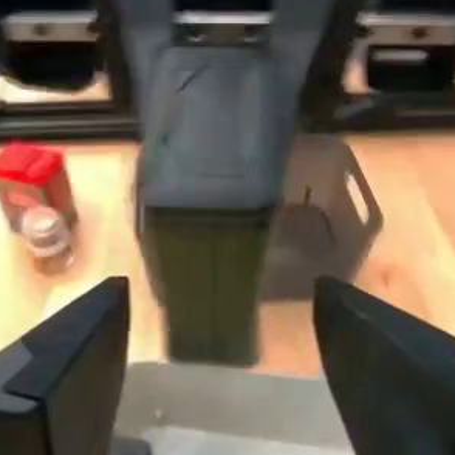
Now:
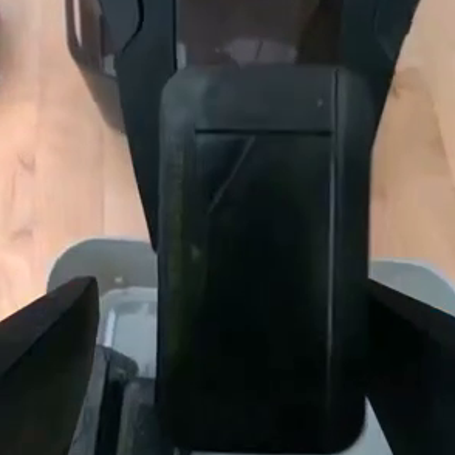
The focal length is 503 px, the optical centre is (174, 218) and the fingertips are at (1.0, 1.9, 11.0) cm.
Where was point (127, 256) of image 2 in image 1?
[164, 386]
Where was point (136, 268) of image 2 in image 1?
[170, 401]
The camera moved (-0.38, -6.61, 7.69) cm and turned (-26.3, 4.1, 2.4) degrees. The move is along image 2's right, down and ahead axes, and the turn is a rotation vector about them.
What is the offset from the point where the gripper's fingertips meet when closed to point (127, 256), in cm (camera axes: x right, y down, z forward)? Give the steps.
In image 1: (164, 386)
Lens distortion: small
Without the rotation = (164, 386) rotated by (26.3, -4.1, -2.4) degrees = (130, 150)
Shift in y = 150 - 256 = -106 px
Pixels from centre = 150 - 218 = -68 px
Depth = (focal length · move down - pixels from centre · move ahead) / shift = (503 · (-6.61) - (-68) · 7.69) / (-106) = (-3324.83 - (-522.92)) / (-106) = -2801.91 / (-106) = 26.4 cm
Right of the camera = (x - centre x) · depth / focal length = (127 - 174) · 26.4 / 503 = -2.5 cm
Down from the camera = (y - centre y) · depth / focal length = (256 - 218) · 26.4 / 503 = 2.0 cm
Offset = (right, down, depth) - fingertips = (-2.5, 2.0, 26.4) - (1.0, 1.9, 11.0) = (-3.5, 0.1, 15.4) cm
Is that point where the fingertips would close? no
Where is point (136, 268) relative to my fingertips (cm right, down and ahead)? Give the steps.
In image 1: (170, 401)
Lens distortion: small
Without the rotation = (170, 401) rotated by (26.3, -4.1, -2.4) degrees = (137, 163)
Shift in y = 163 - 268 = -105 px
Pixels from centre = 163 - 218 = -55 px
Depth = (focal length · move down - pixels from centre · move ahead) / shift = (503 · (-6.61) - (-55) · 7.69) / (-105) = (-3324.83 - (-422.95)) / (-105) = -2901.88 / (-105) = 27.6 cm
Right of the camera = (x - centre x) · depth / focal length = (136 - 174) · 27.6 / 503 = -2.1 cm
Down from the camera = (y - centre y) · depth / focal length = (268 - 218) · 27.6 / 503 = 2.7 cm
Offset = (right, down, depth) - fingertips = (-2.1, 2.7, 27.6) - (1.0, 1.9, 11.0) = (-3.1, 0.8, 16.6) cm
Is that point where the fingertips would close? no
